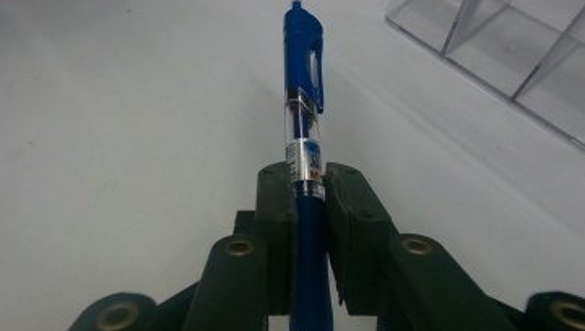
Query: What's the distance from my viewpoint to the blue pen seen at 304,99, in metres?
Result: ~0.11 m
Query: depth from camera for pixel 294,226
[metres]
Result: ~0.08 m
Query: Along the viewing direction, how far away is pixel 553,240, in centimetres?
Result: ~15 cm
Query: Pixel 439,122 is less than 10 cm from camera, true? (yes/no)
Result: No
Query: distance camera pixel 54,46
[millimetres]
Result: ~217 mm
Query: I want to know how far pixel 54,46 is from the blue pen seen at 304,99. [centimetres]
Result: ~20 cm
